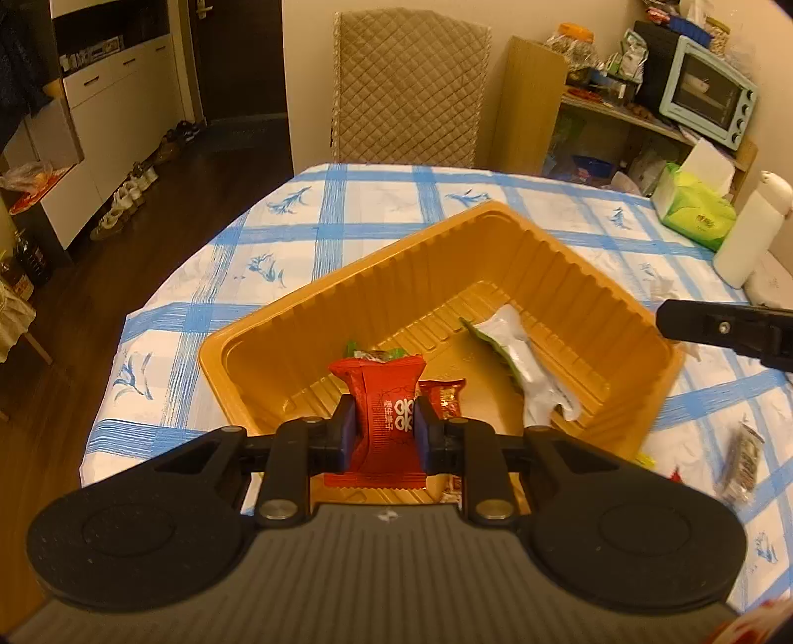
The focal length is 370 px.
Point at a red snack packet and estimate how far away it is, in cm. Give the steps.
Position in the image: (384, 388)
Opposite edges: (375, 361), (375, 487)
Span in the image = 487 - 361 = 126 px
True span: about 5.5 cm
Distance = focal length * true span / span in the image = 370 * 5.5 / 126 = 16.2 cm
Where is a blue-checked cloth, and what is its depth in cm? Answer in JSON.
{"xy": [331, 215], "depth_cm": 39.3}
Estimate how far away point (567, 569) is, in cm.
4.2
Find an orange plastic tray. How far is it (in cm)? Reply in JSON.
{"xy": [409, 294], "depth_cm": 28.2}
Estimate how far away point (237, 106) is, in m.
2.414
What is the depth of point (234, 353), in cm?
20.6
